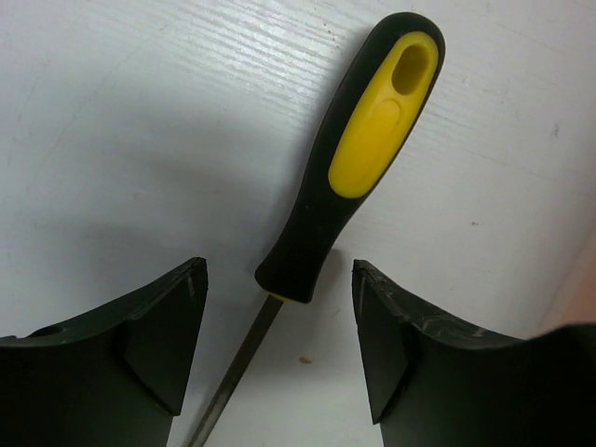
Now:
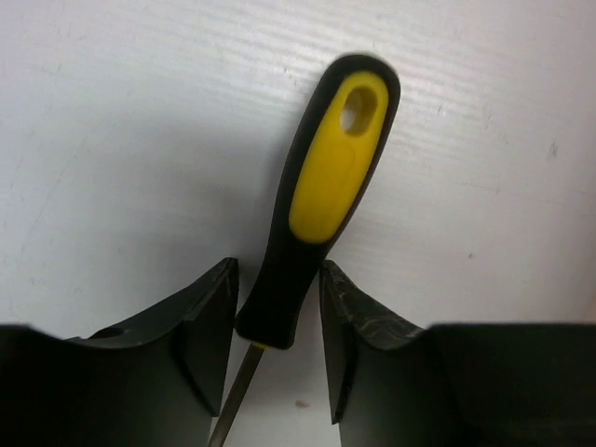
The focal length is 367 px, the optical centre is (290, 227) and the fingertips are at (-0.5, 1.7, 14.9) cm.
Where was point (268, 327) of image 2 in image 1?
[290, 281]
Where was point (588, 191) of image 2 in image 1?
[582, 171]
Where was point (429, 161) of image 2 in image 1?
[448, 130]
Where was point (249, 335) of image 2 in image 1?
[268, 287]
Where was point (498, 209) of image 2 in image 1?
[502, 180]
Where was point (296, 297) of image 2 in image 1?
[323, 249]
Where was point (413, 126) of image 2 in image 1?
[438, 95]
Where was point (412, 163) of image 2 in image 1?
[432, 130]
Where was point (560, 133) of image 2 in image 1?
[563, 115]
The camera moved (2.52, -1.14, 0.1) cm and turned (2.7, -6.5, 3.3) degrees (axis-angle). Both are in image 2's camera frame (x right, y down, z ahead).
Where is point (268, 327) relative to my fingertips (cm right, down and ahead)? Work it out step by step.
Same point in image 1: (290, 281)
Lens distortion: small
Corrected for the turn = (290, 281) rotated by (-2.7, 6.5, -3.3) degrees = (336, 298)
Shift in x = 336 - 268 = 68 px
Pixels from centre = 336 - 290 = 46 px
Depth = (focal length * move right - pixels from centre * move ahead) / shift = (367 * 2.52 - 46 * 0.1) / 68 = (924.84 - 4.6) / 68 = 920.24 / 68 = 13.5 cm
Right of the camera = (x - centre x) * depth / focal length = (268 - 290) * 13.5 / 367 = -0.8 cm
Down from the camera = (y - centre y) * depth / focal length = (327 - 227) * 13.5 / 367 = 3.7 cm
Offset = (right, down, depth) - fingertips = (-0.8, 3.7, 13.5) - (-0.5, 1.7, 14.9) = (-0.3, 2.0, -1.4) cm
Would closing now pinch that exact spot? maybe
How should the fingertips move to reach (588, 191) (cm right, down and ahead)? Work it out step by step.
Same point in image 1: (582, 171)
Lens distortion: small
Corrected for the turn = (582, 171) rotated by (-2.7, 6.5, -3.3) degrees = (651, 164)
Shift in x = 651 - 588 = 63 px
Pixels from centre = 651 - 290 = 361 px
Depth = (focal length * move right - pixels from centre * move ahead) / shift = (367 * 2.52 - 361 * 0.1) / 63 = (924.84 - 36.1) / 63 = 888.74 / 63 = 14.1 cm
Right of the camera ≈ 11.6 cm
Down from the camera ≈ -1.4 cm
Offset = (right, down, depth) - fingertips = (11.6, -1.4, 14.1) - (-0.5, 1.7, 14.9) = (12.1, -3.1, -0.8) cm
Would closing now pinch that exact spot? no
